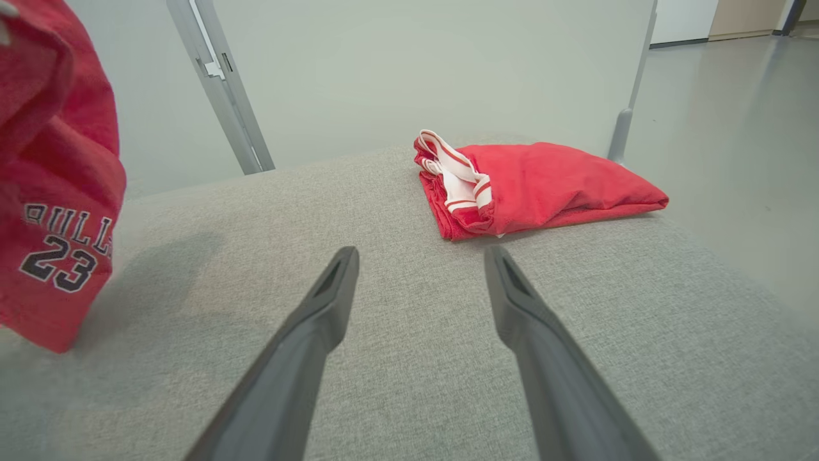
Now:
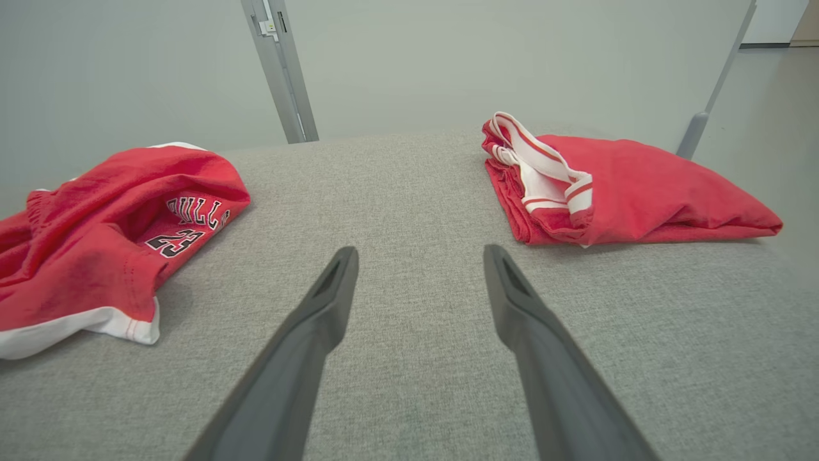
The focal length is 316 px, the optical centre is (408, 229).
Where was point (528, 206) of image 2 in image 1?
[450, 208]
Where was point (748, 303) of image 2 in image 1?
[636, 266]
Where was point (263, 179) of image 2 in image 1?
[216, 211]
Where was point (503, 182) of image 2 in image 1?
[433, 190]
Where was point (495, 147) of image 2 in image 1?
[423, 160]
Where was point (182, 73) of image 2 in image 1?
[132, 118]
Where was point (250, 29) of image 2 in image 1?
[196, 72]
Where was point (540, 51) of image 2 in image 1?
[473, 69]
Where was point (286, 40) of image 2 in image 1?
[232, 78]
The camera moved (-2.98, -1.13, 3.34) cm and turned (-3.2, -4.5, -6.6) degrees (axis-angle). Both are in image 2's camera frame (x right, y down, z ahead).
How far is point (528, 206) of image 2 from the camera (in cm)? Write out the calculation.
In image 1: (450, 208)
Lens distortion: small
Corrected for the turn = (450, 208) rotated by (3.2, 4.5, 6.6) degrees = (479, 196)
Parallax in x = 479 - 528 = -49 px
Pixels from centre = 479 - 408 = 71 px
Depth = (focal length * move right - pixels from centre * move ahead) / parallax = (316 * (-2.98) - 71 * 3.34) / (-49) = (-941.68 - 237.14) / (-49) = -1178.82 / (-49) = 24.1 cm
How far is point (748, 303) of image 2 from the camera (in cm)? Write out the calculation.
In image 1: (636, 266)
Lens distortion: too large to triangulate
Depth ~ 19.1 cm
